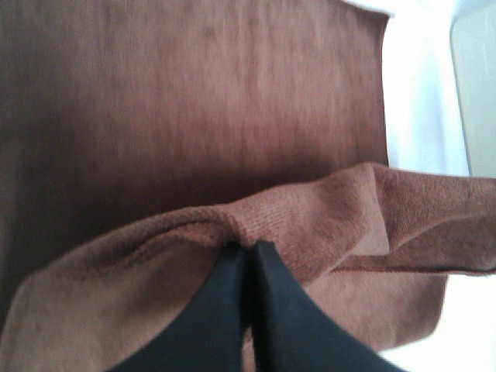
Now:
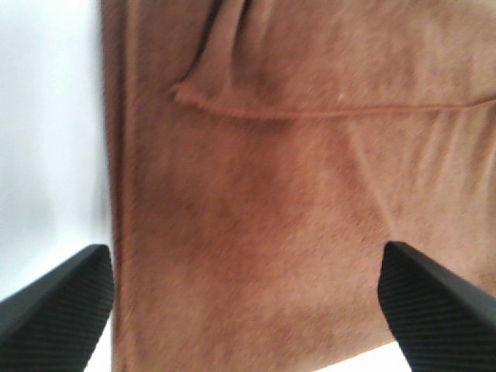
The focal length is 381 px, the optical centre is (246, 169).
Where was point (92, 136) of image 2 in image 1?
out of view
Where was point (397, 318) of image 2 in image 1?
on the gripper
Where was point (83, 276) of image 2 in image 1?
on the gripper
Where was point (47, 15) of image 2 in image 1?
out of view
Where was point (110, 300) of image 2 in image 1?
on the gripper
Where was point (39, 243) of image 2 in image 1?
out of view
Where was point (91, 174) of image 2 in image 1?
out of view
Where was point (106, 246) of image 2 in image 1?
on the gripper
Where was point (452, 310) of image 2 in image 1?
on the gripper
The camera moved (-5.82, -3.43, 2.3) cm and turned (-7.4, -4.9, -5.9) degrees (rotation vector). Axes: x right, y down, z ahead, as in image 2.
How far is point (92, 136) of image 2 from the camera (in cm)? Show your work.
Same point in image 1: out of view, so can't triangulate
Depth ≈ 14.6 cm
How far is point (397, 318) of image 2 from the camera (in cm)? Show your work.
Same point in image 1: it moves with the camera, so can't triangulate
Depth ≈ 11.0 cm
